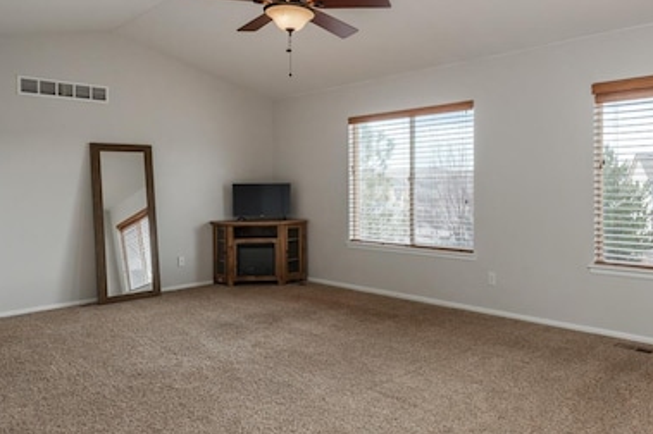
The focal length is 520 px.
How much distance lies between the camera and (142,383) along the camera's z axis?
3788 millimetres

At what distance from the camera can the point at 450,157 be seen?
5.54 metres

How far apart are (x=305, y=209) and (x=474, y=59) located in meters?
3.23

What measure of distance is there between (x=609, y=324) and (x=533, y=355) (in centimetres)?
92

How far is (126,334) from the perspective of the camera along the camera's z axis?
5031 mm

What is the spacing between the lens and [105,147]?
251 inches

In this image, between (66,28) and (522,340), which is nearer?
(522,340)

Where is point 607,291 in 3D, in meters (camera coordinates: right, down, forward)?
(2.40, 0.65, 4.20)

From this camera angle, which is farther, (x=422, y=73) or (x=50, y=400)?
(x=422, y=73)

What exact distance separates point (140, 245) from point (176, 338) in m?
2.11

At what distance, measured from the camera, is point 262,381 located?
145 inches

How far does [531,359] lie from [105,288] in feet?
15.3

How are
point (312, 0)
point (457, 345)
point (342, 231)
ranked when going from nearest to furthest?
point (312, 0) → point (457, 345) → point (342, 231)

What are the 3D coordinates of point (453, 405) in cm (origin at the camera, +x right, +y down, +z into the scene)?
(77, 111, 309)

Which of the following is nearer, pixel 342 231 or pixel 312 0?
pixel 312 0

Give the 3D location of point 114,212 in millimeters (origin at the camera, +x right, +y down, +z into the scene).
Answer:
(-2346, -68, 6442)

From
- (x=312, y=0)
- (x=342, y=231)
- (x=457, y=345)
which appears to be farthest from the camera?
(x=342, y=231)

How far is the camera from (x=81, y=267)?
20.9 feet

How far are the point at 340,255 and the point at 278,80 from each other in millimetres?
2417

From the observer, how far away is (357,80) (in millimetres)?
6353

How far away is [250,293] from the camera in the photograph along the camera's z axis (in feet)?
21.6

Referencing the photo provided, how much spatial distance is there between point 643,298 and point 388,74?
3.61 metres

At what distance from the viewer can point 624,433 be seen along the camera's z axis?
8.51 ft
